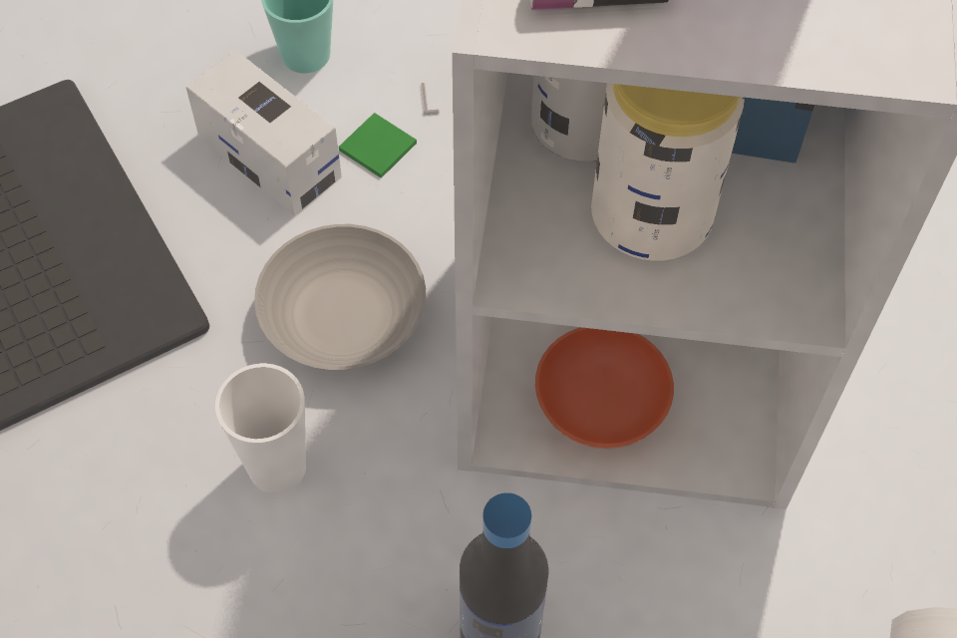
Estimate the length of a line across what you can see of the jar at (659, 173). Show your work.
True size ≈ 7.9 cm
Endpoints: (596, 165), (722, 182)
Apparent size = √((722 - 596)² + (182 - 165)²) = 127 px
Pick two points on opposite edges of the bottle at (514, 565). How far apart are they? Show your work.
True size ≈ 5.8 cm
Endpoints: (460, 565), (547, 565)
Apparent size = 547 - 460 = 87 px
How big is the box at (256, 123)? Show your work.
True size ≈ 14.7 cm
Endpoints: (200, 77), (331, 185)
Apparent size = √((331 - 200)² + (185 - 77)²) = 170 px
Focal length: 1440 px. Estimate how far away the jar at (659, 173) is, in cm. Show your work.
Depth = focal length × true size / apparent size = 1440 × 7.9 / 127 = 89.6 cm
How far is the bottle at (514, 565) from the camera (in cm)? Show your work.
Depth = focal length × true size / apparent size = 1440 × 5.8 / 87 = 96.0 cm
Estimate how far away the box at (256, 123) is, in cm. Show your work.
Depth = focal length × true size / apparent size = 1440 × 14.7 / 170 = 124.5 cm
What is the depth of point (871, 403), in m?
1.184
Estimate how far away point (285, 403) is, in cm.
110.4
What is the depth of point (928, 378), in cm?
119.7
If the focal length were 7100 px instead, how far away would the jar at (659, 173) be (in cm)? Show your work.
Depth = focal length × true size / apparent size = 7100 × 7.9 / 127 = 441.7 cm
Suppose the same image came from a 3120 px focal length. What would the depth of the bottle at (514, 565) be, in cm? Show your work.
Depth = focal length × true size / apparent size = 3120 × 5.8 / 87 = 208.0 cm
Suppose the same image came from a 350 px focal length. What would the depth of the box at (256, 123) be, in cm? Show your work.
Depth = focal length × true size / apparent size = 350 × 14.7 / 170 = 30.3 cm
